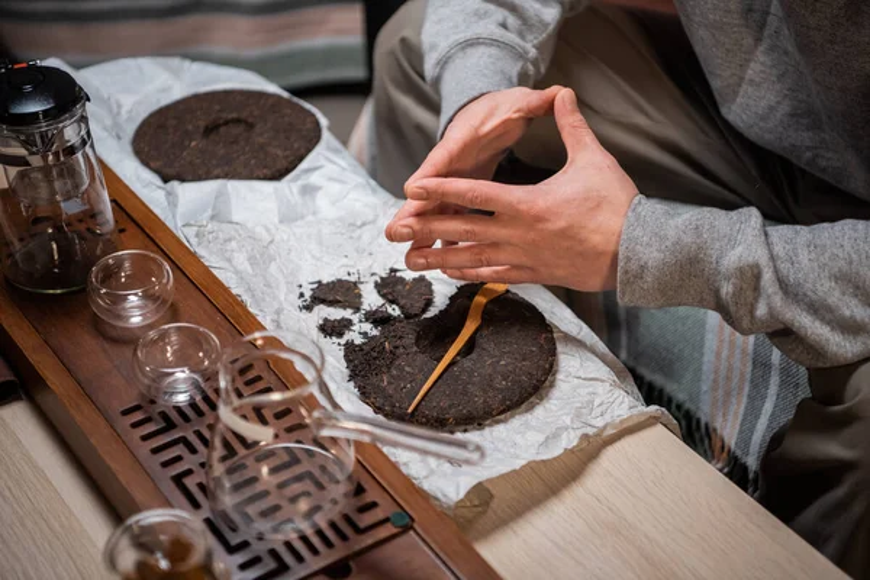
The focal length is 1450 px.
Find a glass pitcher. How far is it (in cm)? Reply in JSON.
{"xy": [293, 440], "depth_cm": 104.0}
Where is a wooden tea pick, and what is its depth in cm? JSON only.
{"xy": [463, 335], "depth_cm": 121.1}
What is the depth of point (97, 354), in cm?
114.0
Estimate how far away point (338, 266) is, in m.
1.316
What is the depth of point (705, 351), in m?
1.386
